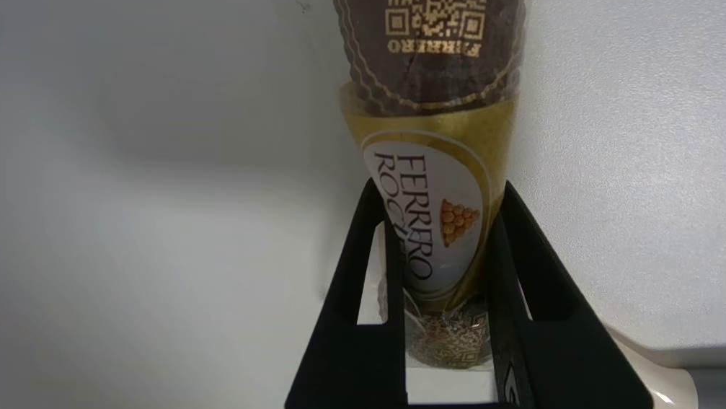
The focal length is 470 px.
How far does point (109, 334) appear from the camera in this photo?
18.7 centimetres

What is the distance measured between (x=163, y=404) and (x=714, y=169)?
0.728 feet

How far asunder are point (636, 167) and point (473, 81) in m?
0.076

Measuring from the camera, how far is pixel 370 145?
8.4 cm

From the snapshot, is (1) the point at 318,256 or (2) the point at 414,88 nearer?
(2) the point at 414,88

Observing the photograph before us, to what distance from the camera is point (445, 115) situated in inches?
3.02

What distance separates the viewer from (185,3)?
122mm

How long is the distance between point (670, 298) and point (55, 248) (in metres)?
0.208

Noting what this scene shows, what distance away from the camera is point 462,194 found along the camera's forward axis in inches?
3.34

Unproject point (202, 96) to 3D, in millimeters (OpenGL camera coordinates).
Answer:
(-45, 31, -134)

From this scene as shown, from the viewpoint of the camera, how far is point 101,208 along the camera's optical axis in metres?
0.158

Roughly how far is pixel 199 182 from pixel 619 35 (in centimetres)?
12.5

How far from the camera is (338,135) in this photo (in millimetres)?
133

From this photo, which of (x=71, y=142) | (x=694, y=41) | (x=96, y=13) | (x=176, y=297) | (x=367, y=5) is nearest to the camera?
(x=367, y=5)

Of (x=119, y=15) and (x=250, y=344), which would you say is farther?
(x=250, y=344)

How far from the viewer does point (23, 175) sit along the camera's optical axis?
15.6cm

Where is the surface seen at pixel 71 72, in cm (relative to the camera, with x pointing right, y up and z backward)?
(-8.3, 3.8, -13.6)

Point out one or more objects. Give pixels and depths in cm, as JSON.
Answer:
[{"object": "packet", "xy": [436, 78], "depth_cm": 7.5}]
